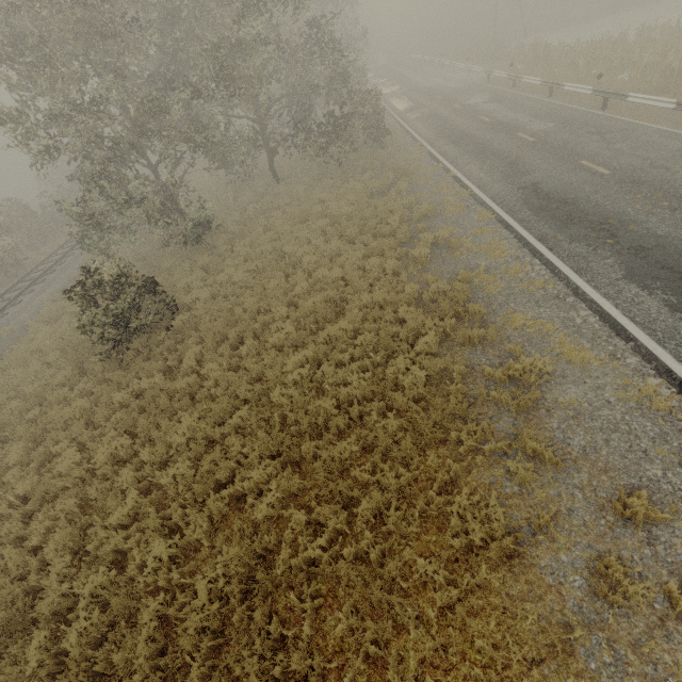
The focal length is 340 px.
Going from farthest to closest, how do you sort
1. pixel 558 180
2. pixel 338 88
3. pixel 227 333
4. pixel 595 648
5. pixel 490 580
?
pixel 338 88 → pixel 558 180 → pixel 227 333 → pixel 490 580 → pixel 595 648

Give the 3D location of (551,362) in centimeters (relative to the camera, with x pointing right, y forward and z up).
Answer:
(422, 684, -44)

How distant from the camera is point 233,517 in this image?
651 centimetres

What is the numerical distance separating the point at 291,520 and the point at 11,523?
669cm

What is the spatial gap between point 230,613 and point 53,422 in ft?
26.7

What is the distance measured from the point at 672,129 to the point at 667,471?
14.5 meters

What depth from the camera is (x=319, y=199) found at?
17609mm

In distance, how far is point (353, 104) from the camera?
67.2 ft

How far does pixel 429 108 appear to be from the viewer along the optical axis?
25078 mm

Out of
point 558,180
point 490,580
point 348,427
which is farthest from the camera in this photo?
point 558,180

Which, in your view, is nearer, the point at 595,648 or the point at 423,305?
the point at 595,648

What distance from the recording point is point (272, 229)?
624 inches

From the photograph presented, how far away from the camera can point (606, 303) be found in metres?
7.45

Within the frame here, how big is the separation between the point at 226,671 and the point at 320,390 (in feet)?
16.5

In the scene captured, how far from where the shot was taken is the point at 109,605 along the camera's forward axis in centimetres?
548

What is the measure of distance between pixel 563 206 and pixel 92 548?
14.9m

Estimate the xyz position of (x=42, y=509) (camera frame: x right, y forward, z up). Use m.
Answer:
(-6.59, 7.52, -3.73)

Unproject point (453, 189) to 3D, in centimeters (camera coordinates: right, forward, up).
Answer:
(464, 1406, 626)

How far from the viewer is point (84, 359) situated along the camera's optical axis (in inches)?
459

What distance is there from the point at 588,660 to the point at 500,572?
1146 millimetres

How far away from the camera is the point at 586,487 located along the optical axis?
203 inches

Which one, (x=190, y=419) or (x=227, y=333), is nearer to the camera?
(x=190, y=419)

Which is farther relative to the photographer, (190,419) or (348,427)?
(190,419)
